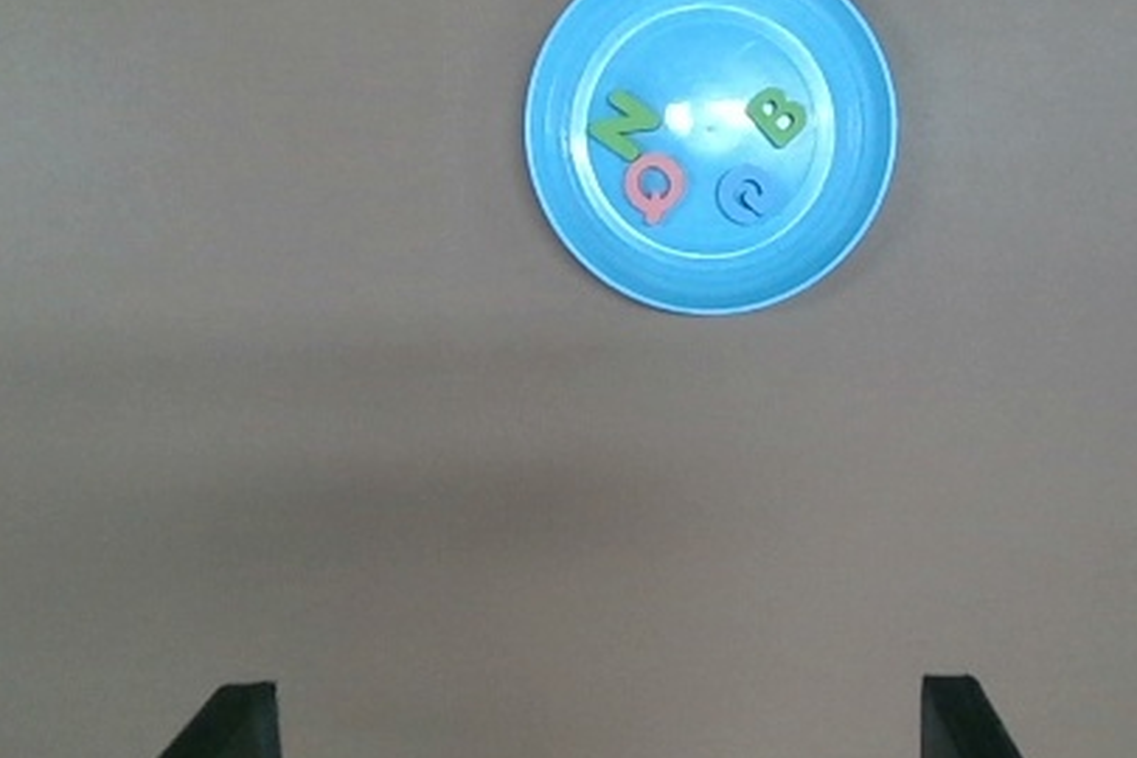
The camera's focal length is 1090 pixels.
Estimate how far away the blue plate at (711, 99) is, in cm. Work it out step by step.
Real span ≈ 19.7 cm
Opposite edges: (526, 127), (896, 127)
Span in the image = 896 - 526 = 370 px
Depth = focal length · real span / span in the image = 1090 · 19.7 / 370 = 58.0 cm
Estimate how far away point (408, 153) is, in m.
0.607
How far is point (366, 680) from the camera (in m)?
0.635
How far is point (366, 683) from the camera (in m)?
0.635
